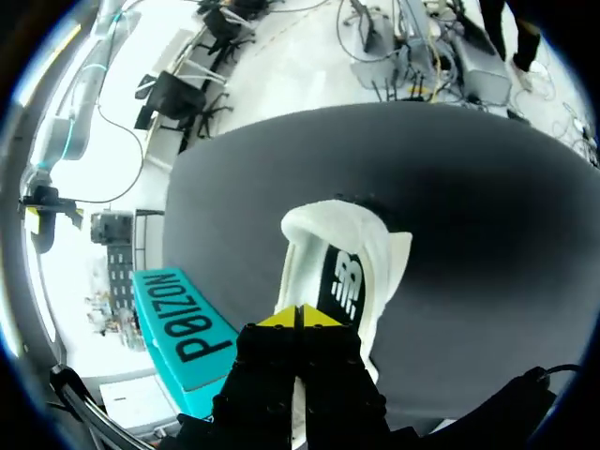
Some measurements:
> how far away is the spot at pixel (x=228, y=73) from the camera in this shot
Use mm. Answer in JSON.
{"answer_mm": 2001}
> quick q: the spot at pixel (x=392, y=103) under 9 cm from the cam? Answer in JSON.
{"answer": false}
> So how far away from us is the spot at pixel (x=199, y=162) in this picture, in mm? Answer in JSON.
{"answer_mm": 453}
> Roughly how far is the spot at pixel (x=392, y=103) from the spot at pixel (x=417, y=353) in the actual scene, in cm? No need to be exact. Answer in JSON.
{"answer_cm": 28}
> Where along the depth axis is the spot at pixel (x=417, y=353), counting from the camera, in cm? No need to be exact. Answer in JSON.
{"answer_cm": 16}
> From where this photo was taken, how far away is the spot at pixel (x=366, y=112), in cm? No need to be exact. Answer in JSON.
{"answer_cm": 20}
